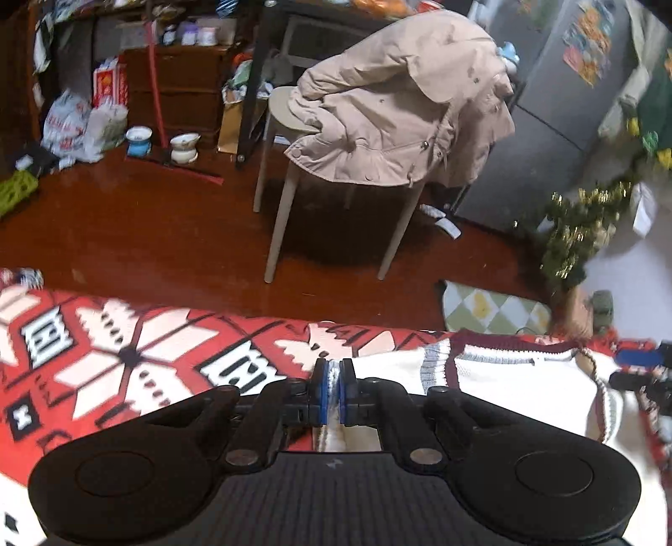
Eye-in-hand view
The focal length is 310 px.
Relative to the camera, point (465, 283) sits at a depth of 108.8 centimetres.
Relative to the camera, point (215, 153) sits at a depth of 121.0 centimetres.
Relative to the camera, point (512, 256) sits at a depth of 133.1 centimetres.
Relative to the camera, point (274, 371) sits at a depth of 16.5 centimetres.
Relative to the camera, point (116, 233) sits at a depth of 81.6 centimetres.
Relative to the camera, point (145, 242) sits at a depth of 83.0 centimetres.
